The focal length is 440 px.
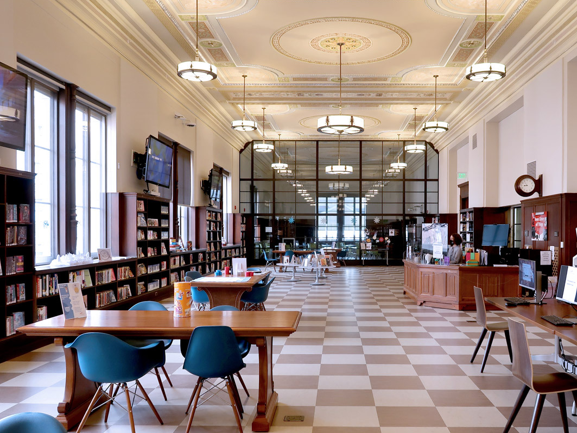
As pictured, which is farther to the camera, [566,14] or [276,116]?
[276,116]

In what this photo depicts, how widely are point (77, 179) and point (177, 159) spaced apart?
4.28m

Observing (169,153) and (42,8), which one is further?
(169,153)

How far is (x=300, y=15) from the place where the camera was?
8.09 m

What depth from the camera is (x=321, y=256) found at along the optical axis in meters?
14.4

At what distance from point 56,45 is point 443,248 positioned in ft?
26.4

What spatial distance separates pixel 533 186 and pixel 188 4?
7.54 m

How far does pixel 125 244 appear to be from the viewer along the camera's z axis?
858 cm

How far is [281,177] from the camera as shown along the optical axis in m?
18.9

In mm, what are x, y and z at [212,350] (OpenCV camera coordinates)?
(-564, 1013, 3376)

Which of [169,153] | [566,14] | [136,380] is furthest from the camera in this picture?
[169,153]

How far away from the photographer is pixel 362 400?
4.01 meters

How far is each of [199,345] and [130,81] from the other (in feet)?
23.4

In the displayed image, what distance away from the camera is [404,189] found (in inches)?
732

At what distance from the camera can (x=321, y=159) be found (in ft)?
62.9

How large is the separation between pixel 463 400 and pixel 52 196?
21.6 ft

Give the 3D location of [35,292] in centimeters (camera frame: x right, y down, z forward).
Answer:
(-316, 96, 585)

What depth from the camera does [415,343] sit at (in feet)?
19.6

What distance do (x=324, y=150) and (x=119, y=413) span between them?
639 inches

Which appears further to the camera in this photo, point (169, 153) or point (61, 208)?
point (169, 153)

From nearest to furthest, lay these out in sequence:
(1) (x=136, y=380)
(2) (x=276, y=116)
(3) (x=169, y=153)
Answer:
1. (1) (x=136, y=380)
2. (3) (x=169, y=153)
3. (2) (x=276, y=116)

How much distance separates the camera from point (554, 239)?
315 inches

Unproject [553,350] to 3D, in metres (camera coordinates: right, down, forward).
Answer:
(3.52, 1.77, 5.47)
